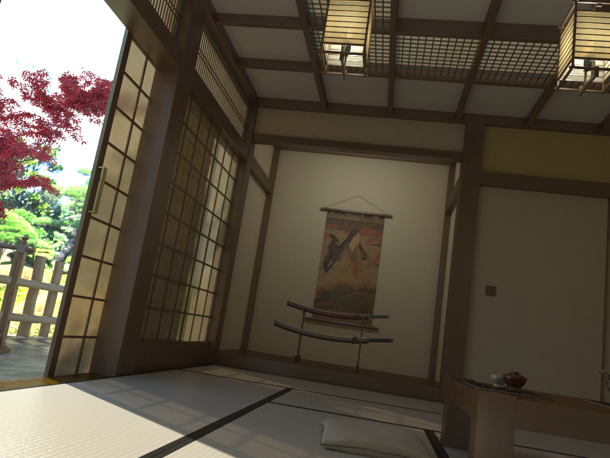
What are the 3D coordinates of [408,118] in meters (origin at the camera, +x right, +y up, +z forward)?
(1.13, 1.20, 5.77)

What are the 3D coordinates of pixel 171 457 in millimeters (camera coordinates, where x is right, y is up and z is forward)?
(-437, -746, 1725)

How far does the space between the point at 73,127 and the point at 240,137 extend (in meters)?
3.41

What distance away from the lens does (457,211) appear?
18.0 ft

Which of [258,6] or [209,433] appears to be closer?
[209,433]

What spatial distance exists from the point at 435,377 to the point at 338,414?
344cm

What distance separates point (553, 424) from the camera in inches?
73.3

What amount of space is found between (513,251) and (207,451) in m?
4.30

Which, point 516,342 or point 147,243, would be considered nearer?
point 147,243

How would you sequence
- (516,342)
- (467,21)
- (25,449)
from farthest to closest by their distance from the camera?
(516,342), (467,21), (25,449)

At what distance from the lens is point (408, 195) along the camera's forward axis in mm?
7006

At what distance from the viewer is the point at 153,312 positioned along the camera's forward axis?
13.7 feet

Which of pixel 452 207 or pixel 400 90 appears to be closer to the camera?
pixel 400 90

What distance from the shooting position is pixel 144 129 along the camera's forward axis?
3836mm

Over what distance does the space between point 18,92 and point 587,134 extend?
915 cm

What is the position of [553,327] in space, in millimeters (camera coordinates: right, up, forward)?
(2427, -956, 5155)

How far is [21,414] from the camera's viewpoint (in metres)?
2.01

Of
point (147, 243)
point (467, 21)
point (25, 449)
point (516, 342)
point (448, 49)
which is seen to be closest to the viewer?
point (25, 449)

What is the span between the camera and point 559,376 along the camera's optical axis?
5054 millimetres

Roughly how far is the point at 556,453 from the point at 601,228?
301cm

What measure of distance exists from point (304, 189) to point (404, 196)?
4.46 feet

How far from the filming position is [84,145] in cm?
1039

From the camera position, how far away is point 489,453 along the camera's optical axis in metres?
1.87
